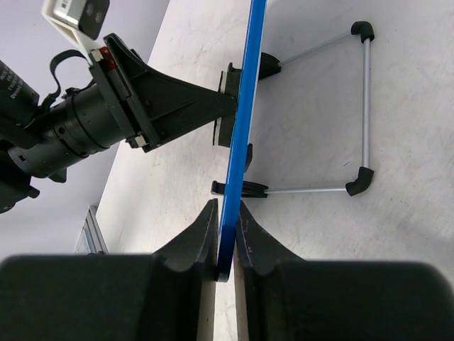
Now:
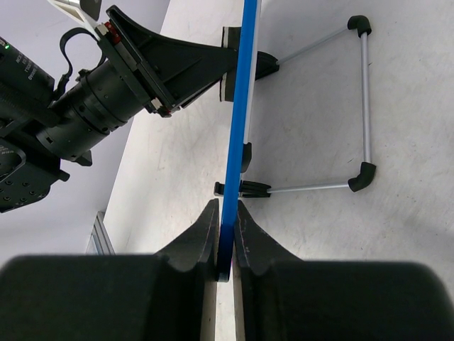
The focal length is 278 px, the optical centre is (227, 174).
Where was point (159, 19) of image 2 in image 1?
[159, 15]
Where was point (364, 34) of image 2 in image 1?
[367, 40]
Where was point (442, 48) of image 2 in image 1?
[439, 58]
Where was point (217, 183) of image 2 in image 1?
[214, 182]
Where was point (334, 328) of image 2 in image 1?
on the gripper
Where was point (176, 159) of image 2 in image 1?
[172, 156]
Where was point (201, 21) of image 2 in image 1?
[202, 19]
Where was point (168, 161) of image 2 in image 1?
[164, 157]
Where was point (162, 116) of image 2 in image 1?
moved
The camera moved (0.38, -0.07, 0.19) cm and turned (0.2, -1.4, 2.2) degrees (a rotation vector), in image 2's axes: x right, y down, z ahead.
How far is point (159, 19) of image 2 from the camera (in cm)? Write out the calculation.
In image 1: (159, 15)
Lens distortion: small
Corrected for the turn = (159, 15) rotated by (-0.2, 1.4, -2.2) degrees = (160, 20)
Shift in x = 160 - 159 = 1 px, too small to triangulate
Depth ≈ 71.7 cm
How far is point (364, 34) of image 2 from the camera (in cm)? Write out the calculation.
In image 1: (367, 40)
Lens distortion: small
Corrected for the turn = (367, 40) rotated by (-0.2, 1.4, -2.2) degrees = (370, 34)
Shift in x = 370 - 364 = 6 px, too small to triangulate
Depth ≈ 24.0 cm
